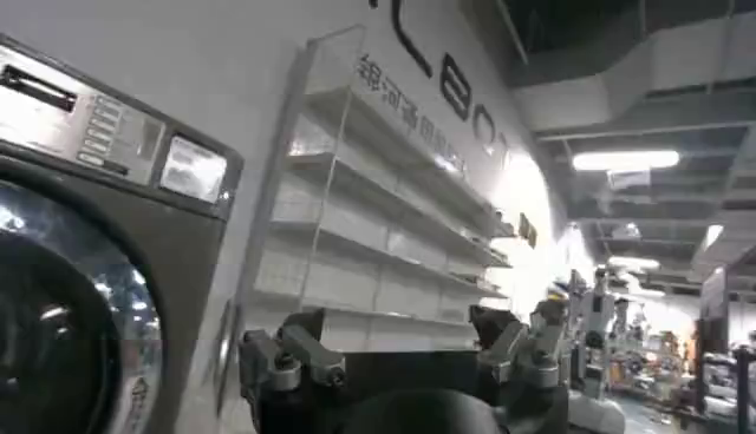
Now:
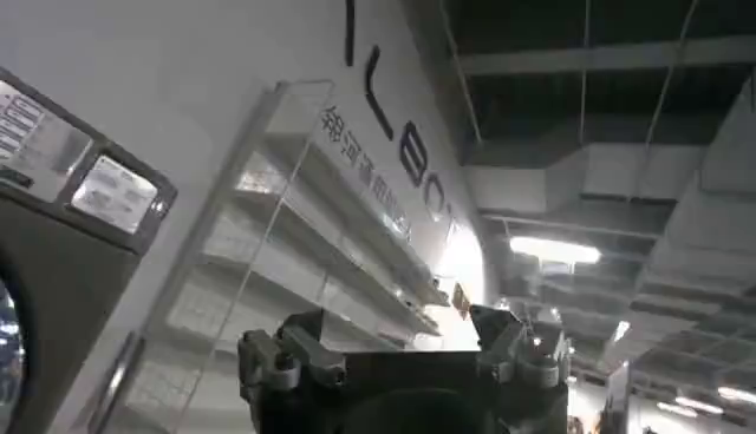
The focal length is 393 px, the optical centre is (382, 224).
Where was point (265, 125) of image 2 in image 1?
[304, 87]
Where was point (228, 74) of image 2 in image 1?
[259, 44]
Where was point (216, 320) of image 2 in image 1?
[297, 279]
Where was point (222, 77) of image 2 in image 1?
[255, 47]
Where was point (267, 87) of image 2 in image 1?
[299, 48]
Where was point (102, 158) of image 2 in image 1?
[175, 139]
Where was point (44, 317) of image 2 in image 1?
[164, 285]
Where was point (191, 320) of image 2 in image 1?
[276, 282]
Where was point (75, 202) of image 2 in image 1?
[163, 182]
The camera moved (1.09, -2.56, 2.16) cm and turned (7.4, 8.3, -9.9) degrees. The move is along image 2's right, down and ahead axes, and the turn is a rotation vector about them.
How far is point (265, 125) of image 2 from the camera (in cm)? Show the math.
Match in image 1: (304, 87)
Lens distortion: small
Without the rotation = (304, 87) rotated by (-7.4, -8.3, 9.9) degrees = (268, 122)
Disparity in x = 268 - 265 = 3 px, too small to triangulate
Depth ~ 205.5 cm
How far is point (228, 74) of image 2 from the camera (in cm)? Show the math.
Match in image 1: (259, 44)
Lens distortion: small
Without the rotation = (259, 44) rotated by (-7.4, -8.3, 9.9) degrees = (231, 72)
Disparity in x = 231 - 228 = 3 px, too small to triangulate
Depth ~ 189.7 cm
